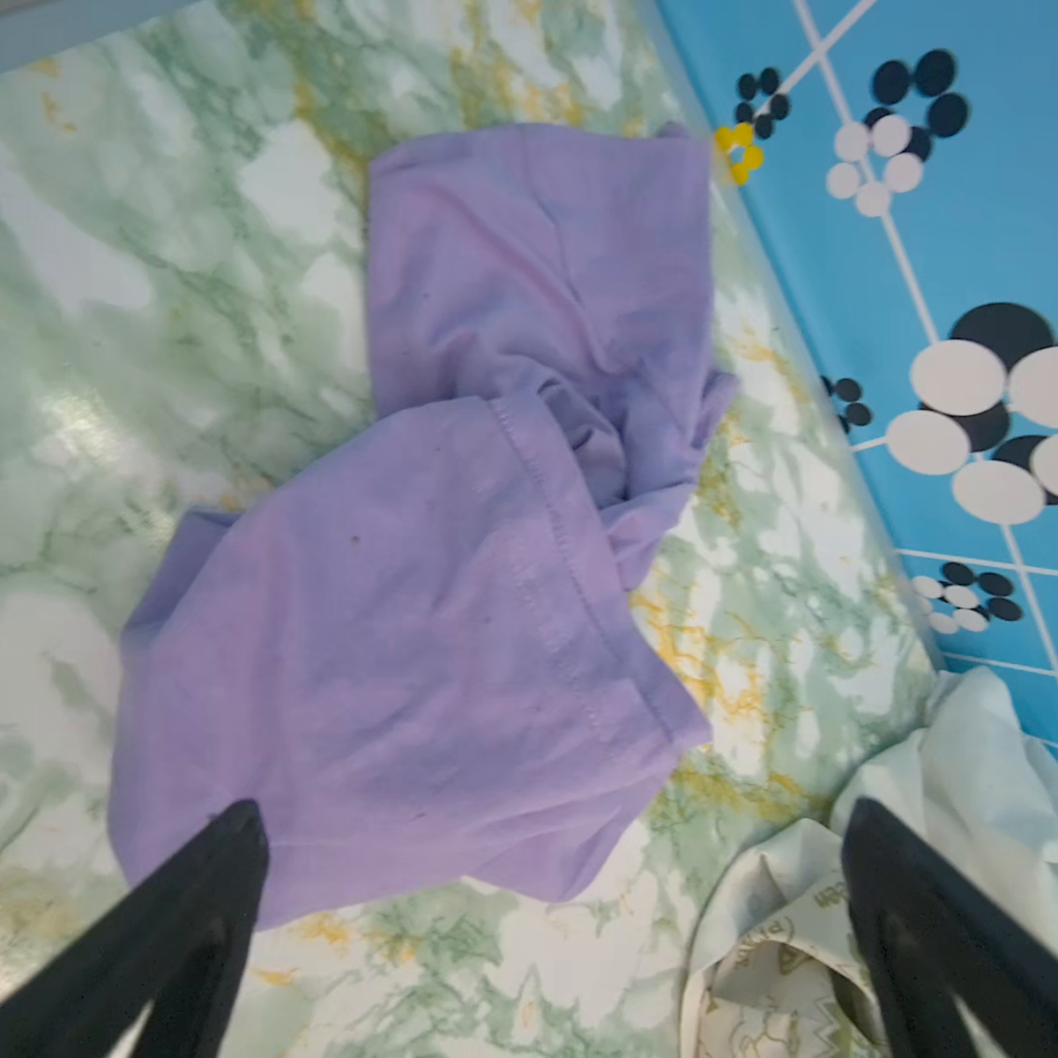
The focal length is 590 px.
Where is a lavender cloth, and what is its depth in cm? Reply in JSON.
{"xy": [394, 666], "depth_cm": 21.7}
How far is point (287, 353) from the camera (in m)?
0.256
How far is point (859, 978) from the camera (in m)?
0.335
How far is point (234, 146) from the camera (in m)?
0.244
